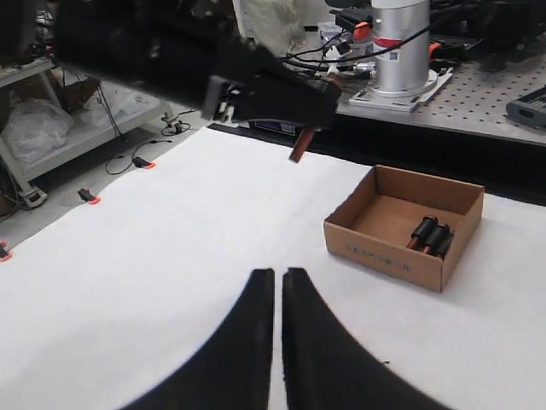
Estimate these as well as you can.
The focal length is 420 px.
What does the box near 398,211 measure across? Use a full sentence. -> The width of the box near 398,211 is 15.3 cm.
